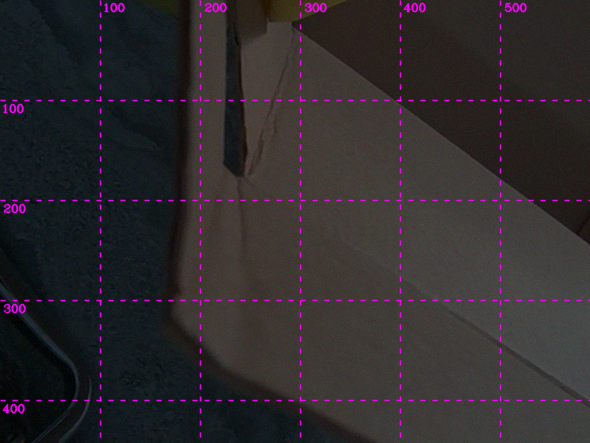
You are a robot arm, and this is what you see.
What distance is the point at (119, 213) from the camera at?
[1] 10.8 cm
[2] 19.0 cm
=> 2
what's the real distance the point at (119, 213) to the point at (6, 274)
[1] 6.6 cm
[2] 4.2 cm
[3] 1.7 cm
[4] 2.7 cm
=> 2
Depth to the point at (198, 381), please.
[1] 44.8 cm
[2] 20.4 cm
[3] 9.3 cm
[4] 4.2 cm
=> 2
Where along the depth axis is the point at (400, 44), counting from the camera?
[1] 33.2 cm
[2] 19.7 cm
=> 2
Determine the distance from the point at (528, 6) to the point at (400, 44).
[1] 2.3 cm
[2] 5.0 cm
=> 2
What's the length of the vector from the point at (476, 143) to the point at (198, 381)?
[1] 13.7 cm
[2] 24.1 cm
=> 1
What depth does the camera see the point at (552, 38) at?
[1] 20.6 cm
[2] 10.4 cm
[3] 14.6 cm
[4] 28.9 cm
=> 1
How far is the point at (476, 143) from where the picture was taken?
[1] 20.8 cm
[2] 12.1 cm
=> 1
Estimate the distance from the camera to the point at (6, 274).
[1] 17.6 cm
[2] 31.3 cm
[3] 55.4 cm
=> 1
